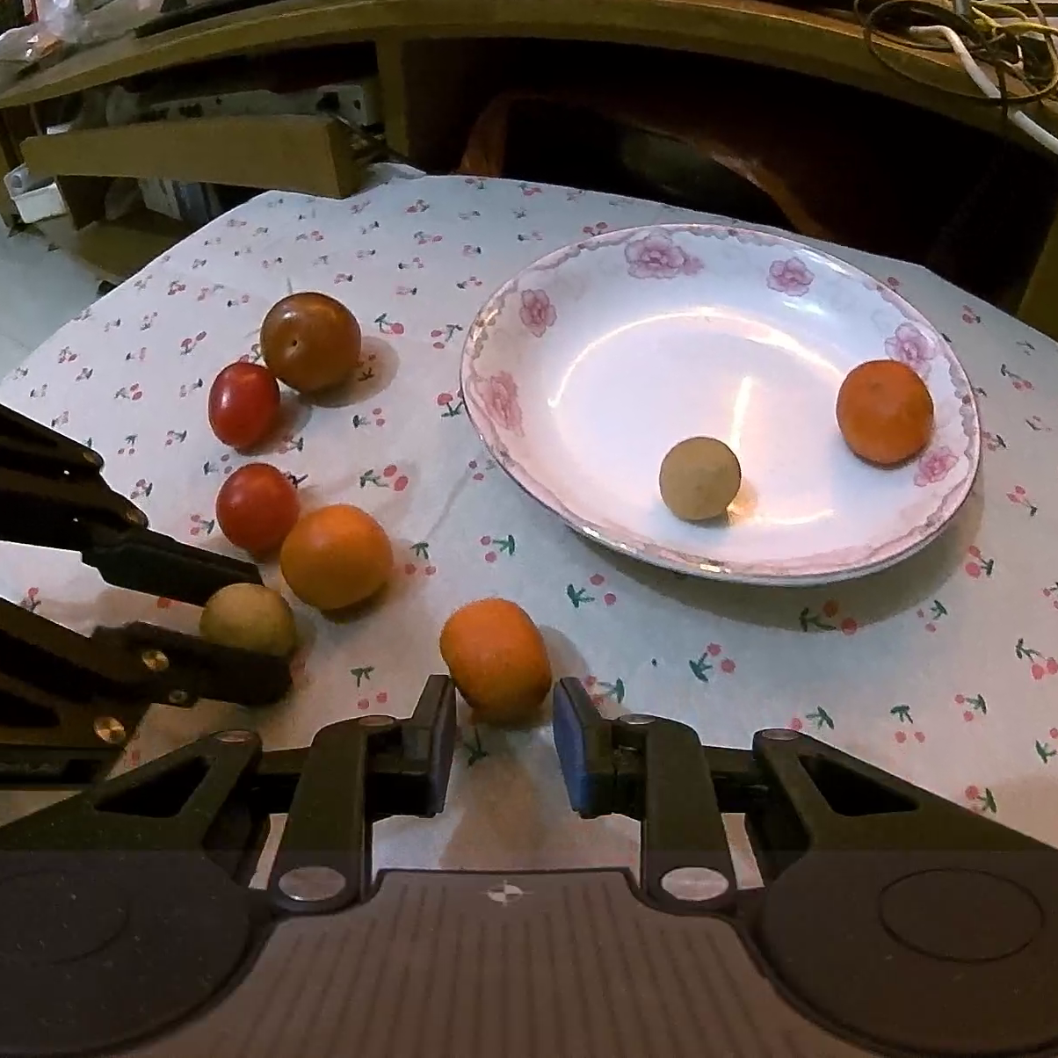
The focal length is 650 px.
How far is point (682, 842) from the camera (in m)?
0.07
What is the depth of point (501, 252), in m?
0.32
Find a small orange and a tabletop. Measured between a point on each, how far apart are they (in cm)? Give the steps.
Small orange: at (495, 659), depth: about 14.4 cm
Tabletop: at (1032, 619), depth: about 16.6 cm
Gap across the image: about 17.9 cm
Depth gap = 16.6 - 14.4 = 2.2 cm
Straight-line distance = sqrt(gap across the image^2 + depth gap^2) = sqrt(17.9^2 + 2.2^2) = 18.0 cm
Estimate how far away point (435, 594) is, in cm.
19.9
